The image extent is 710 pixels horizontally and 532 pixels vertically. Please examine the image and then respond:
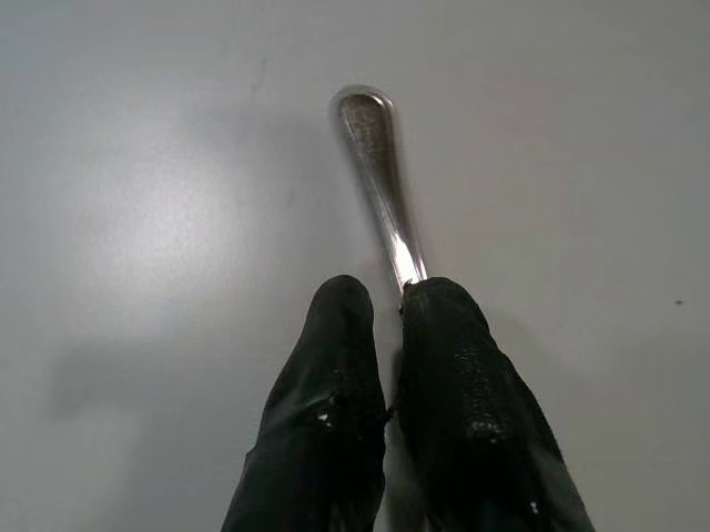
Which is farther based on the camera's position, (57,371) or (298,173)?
(298,173)

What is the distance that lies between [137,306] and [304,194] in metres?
0.049

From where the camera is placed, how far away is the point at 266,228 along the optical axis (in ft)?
0.376

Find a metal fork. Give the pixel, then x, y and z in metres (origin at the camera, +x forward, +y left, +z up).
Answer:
[377,166], at (0.123, -0.006, 0.027)

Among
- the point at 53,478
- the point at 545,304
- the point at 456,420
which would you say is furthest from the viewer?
the point at 545,304

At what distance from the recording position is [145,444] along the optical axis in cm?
9.3

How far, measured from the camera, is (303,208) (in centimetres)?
11.8

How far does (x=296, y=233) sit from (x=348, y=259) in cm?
1.5

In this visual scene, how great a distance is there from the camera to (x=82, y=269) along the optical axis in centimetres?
10.4

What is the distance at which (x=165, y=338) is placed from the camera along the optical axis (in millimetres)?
101

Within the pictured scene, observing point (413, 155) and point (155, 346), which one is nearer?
point (155, 346)

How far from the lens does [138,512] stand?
8.9 centimetres

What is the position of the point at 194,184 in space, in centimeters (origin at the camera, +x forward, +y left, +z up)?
(11.7, 4.2, 2.1)

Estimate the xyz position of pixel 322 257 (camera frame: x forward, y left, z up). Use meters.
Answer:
(0.113, 0.008, 0.002)

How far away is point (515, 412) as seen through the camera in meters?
0.061

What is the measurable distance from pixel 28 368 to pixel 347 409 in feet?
0.249

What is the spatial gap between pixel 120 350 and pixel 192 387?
0.71 inches

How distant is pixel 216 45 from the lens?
0.442ft
